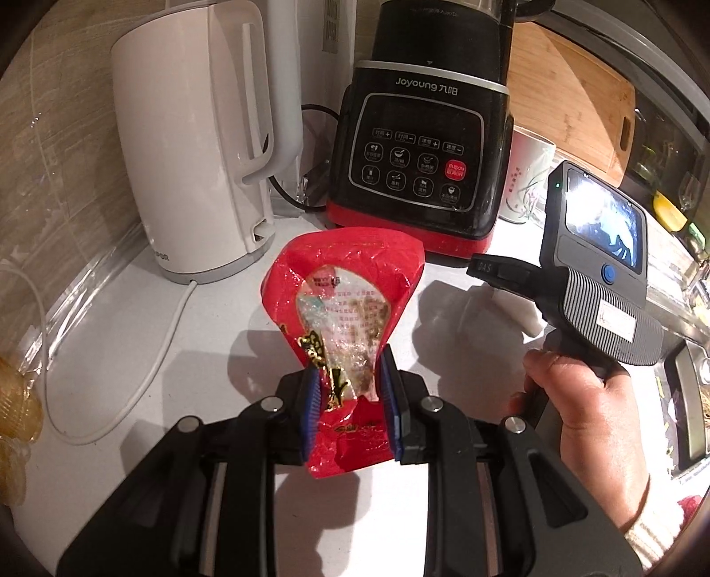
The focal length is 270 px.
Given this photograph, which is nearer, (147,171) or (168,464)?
(168,464)

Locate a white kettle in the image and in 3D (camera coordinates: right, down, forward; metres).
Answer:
[191,133], at (-0.118, -0.115, 0.154)

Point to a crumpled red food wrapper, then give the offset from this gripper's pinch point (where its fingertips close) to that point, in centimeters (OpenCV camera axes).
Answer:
[344,289], offset (-0.2, -3.5, -1.4)

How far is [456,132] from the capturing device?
0.20 metres

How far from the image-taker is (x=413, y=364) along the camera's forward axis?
0.636 feet

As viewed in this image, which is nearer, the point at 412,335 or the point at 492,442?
the point at 492,442

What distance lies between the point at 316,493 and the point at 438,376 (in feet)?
0.39

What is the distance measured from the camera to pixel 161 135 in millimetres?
145

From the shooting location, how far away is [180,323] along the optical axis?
0.21 metres

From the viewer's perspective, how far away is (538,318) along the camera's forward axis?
206mm

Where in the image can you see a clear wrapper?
(18,400)

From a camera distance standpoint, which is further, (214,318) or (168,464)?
(214,318)

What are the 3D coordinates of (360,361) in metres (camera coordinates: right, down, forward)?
(0.004, 0.030, 0.109)

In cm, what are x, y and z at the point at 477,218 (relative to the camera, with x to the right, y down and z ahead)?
(12.2, -6.7, 23.5)

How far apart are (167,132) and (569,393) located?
0.30 metres

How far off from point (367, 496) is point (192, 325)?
7.51 inches

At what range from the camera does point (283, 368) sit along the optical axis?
0.617ft

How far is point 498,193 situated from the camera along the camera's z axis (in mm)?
227

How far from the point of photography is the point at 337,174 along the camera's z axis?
0.27 m

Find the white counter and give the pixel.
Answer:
[133, 320]

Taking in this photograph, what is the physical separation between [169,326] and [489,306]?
0.29 meters
